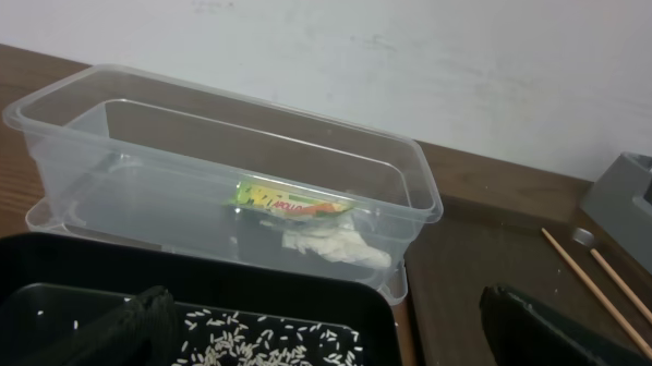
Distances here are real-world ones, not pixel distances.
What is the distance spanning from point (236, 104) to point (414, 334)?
0.872 ft

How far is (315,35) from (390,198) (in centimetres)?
30.4

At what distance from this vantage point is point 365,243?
28.6 cm

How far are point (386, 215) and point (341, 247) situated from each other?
1.98 inches

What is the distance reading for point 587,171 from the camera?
65.0 cm

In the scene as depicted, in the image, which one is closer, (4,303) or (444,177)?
(4,303)

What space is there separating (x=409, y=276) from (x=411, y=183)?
9.0 cm

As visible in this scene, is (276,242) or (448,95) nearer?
(276,242)

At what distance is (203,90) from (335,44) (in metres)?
0.265

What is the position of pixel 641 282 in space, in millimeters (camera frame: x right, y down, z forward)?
(378, 120, 421)

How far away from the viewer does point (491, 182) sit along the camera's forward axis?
1.821 feet

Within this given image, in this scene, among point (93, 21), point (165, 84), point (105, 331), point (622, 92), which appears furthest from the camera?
point (622, 92)

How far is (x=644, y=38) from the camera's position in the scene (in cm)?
52.6

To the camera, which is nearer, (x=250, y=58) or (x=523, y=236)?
(x=523, y=236)

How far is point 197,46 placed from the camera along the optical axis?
54.3cm

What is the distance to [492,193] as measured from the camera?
0.525 meters

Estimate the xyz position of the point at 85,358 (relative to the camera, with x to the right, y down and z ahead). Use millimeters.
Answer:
(-44, 32, 64)

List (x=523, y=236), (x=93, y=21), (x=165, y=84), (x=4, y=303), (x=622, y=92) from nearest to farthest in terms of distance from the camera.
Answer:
(x=4, y=303) < (x=165, y=84) < (x=523, y=236) < (x=93, y=21) < (x=622, y=92)

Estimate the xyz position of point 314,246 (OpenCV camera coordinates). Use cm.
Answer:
(-0.9, 5.2, 28.8)

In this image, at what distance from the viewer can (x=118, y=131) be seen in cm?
35.7

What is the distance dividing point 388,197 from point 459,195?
0.579 ft

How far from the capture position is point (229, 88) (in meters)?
0.578

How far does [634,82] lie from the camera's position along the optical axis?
0.561 meters
